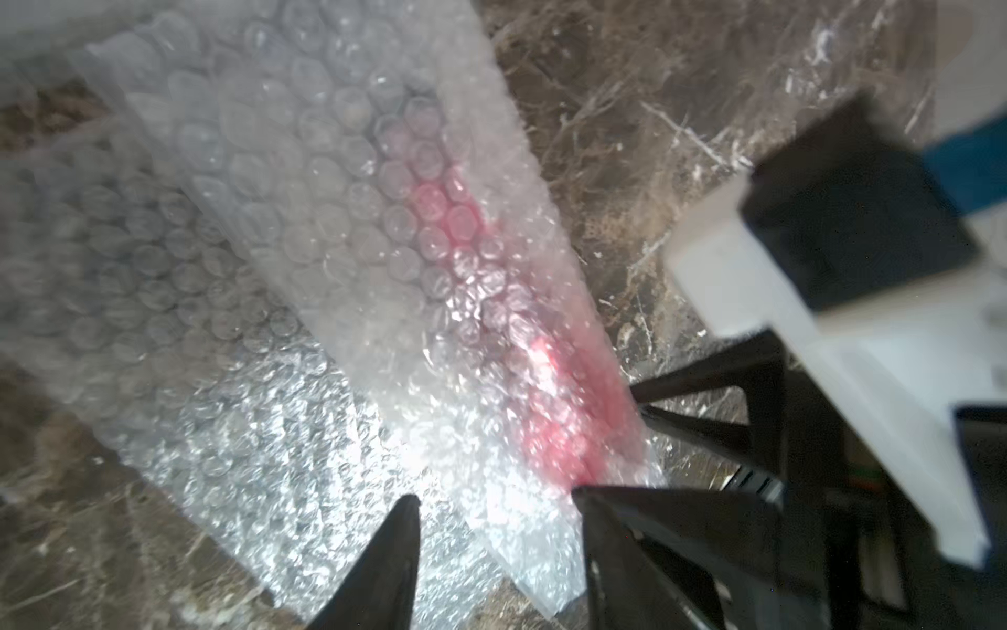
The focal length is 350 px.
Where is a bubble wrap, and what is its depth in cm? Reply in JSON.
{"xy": [333, 119], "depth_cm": 13.2}
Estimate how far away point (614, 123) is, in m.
0.19
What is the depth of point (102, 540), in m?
0.12
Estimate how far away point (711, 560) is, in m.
0.10
